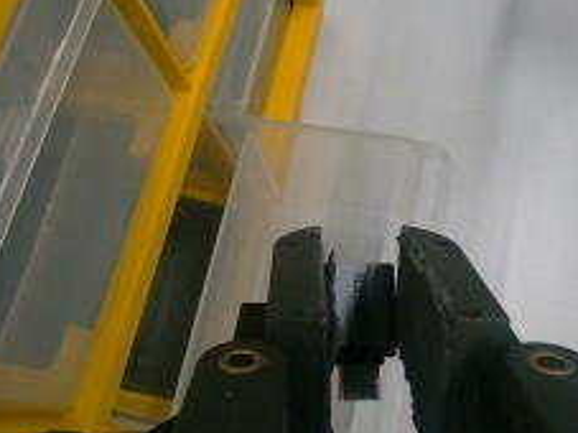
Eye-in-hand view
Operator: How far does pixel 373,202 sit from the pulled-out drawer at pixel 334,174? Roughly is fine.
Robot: approx. 20 millimeters
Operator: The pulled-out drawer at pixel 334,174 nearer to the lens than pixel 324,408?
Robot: no
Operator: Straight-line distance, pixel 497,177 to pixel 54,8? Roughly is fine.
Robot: approx. 243 millimeters
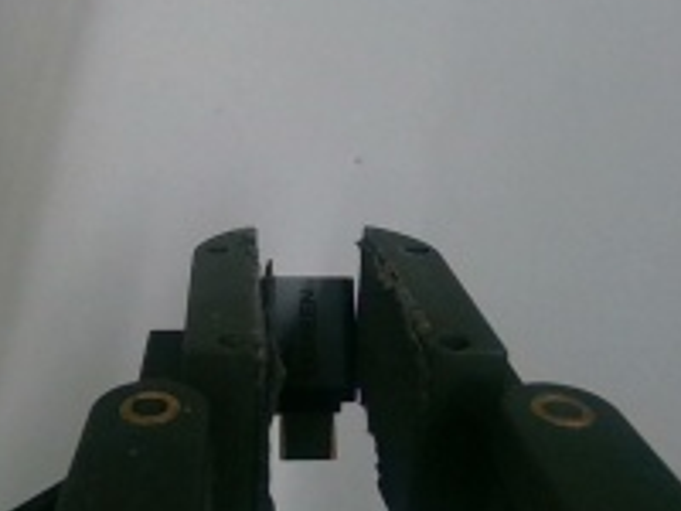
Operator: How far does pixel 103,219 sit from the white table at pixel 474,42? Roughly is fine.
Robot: approx. 99 millimeters
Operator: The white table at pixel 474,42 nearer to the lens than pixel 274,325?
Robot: no
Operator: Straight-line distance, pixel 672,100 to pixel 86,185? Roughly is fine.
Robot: approx. 141 millimeters
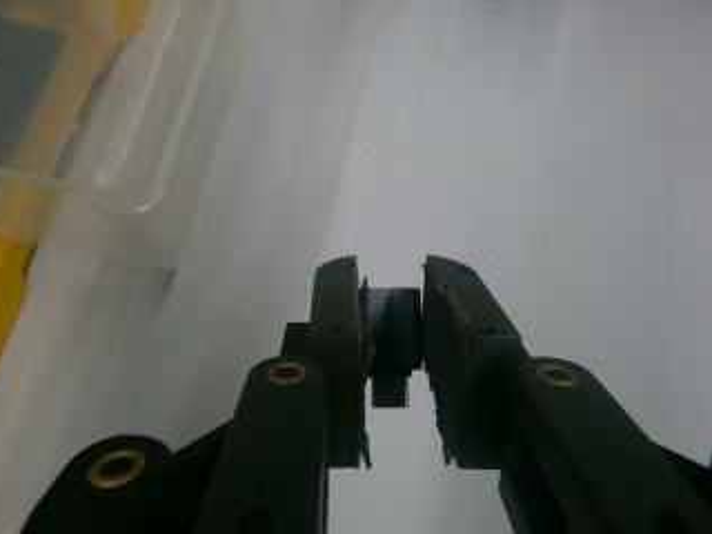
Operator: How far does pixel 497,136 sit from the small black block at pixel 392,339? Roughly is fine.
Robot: approx. 187 millimeters
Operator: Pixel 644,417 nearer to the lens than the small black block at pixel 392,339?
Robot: no
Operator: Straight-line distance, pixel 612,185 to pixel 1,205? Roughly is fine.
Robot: approx. 257 millimeters
